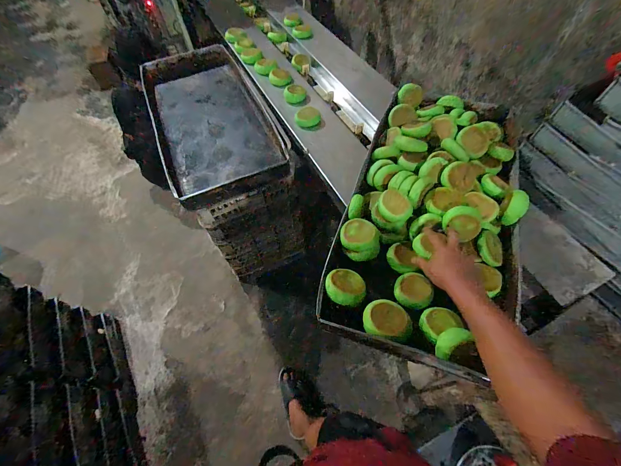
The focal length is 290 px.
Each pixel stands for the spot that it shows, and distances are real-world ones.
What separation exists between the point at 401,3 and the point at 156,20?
4.915ft

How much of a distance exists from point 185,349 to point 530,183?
158.8 centimetres

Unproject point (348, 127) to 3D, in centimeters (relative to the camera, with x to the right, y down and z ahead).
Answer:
(13.3, -36.6, 99.9)

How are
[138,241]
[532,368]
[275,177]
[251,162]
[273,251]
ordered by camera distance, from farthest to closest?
[138,241], [273,251], [275,177], [251,162], [532,368]

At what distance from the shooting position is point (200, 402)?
1345mm

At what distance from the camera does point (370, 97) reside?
55.54 inches

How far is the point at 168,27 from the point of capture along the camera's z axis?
186.3cm

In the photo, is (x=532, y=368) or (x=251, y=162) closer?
(x=532, y=368)

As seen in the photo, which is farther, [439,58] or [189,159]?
[439,58]

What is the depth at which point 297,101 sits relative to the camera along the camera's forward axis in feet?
3.368

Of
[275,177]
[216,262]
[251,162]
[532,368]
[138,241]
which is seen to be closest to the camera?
[532,368]

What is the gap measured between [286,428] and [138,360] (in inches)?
32.16

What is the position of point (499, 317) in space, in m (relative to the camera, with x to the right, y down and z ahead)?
(0.296, 0.133, 0.452)

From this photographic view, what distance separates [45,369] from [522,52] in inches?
86.19

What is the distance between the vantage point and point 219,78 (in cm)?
126.2

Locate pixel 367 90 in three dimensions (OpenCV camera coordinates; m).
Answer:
(0.277, -0.692, 1.396)

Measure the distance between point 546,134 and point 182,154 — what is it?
107.0cm

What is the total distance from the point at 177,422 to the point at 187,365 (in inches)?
9.37

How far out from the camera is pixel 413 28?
1.635 meters

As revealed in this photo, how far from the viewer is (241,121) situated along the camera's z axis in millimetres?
1076

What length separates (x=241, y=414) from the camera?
131.6cm

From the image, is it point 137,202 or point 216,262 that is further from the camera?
point 137,202

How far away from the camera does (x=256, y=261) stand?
145.0 centimetres
